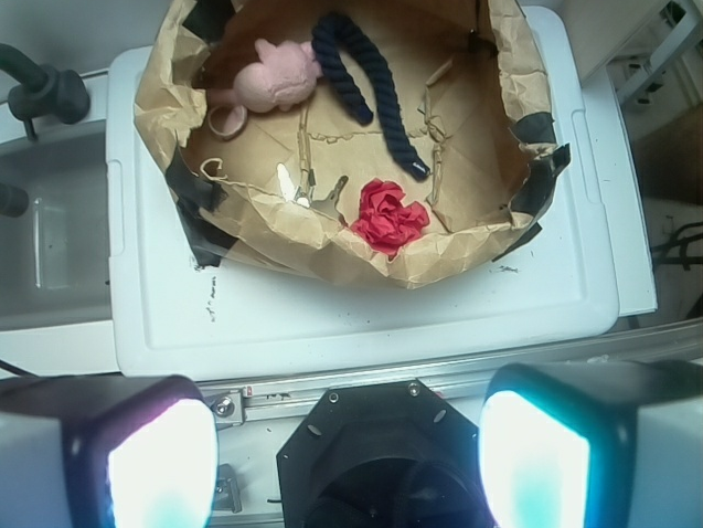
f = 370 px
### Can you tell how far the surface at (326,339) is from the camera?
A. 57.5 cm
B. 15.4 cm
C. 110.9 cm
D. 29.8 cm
D.

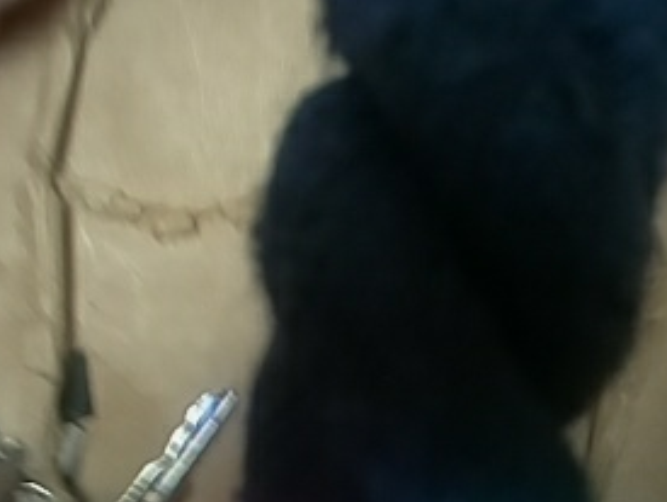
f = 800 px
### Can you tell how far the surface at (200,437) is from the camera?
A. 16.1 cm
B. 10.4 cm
A.

